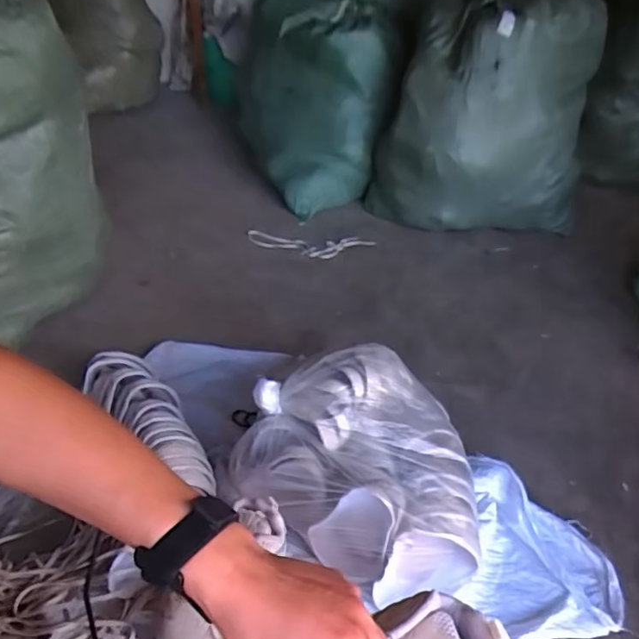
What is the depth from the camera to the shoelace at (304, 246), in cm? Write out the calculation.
Opposite edges: (247, 237), (376, 245)
True size parallel to the image plane ~ 39.9 cm
Size in pixels = sqrt((376 - 247)**2 + (245 - 237)**2) = 129 px
Focal length ~ 560 px
Distance = focal length * true size / size in pixels = 560 * 39.9 / 129 = 173.2 cm
